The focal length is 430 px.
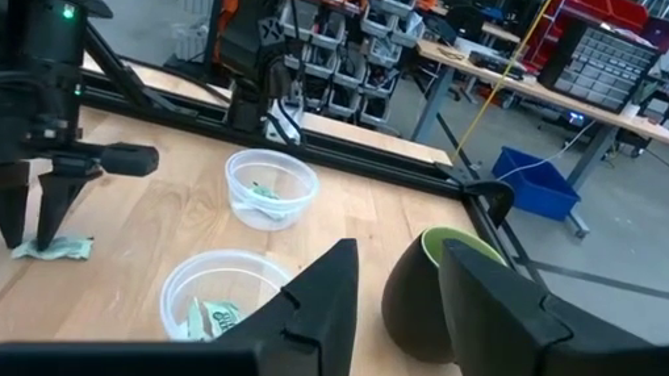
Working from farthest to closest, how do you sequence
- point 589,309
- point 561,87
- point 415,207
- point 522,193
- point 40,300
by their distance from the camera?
1. point 522,193
2. point 561,87
3. point 589,309
4. point 415,207
5. point 40,300

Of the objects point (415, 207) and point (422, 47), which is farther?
point (422, 47)

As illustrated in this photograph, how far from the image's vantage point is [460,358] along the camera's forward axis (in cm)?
8.8

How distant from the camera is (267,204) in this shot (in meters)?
0.453

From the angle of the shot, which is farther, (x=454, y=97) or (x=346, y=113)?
(x=454, y=97)

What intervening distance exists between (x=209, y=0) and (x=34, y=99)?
8.138 feet

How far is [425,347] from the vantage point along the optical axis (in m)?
0.367

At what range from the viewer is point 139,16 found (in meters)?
3.257

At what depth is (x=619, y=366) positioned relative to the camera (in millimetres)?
42

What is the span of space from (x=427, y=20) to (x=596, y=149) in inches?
55.98

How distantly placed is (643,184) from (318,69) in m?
3.633

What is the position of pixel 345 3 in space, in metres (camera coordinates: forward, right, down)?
(2.048, 0.053, -0.898)

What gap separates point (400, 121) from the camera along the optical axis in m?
3.027

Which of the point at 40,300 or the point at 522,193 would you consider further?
the point at 522,193

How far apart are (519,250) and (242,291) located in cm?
222.9

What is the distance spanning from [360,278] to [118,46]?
276.8 cm

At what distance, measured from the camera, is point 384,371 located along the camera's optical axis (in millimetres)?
373

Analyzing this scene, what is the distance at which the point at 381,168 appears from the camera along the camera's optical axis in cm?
65.9

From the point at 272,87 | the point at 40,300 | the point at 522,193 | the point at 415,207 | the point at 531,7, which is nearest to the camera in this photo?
the point at 40,300

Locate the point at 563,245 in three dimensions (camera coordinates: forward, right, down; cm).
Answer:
(247.5, 137.5, 34.4)

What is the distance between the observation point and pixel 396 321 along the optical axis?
0.375 meters

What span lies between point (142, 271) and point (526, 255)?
7.394ft

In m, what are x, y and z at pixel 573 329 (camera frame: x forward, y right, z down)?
(0.060, 0.035, 0.021)
